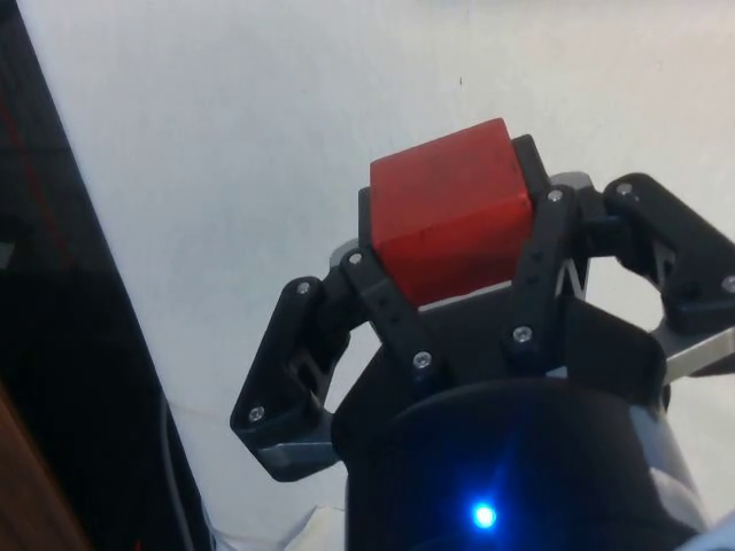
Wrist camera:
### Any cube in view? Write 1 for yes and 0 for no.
1

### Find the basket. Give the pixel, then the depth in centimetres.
not in view

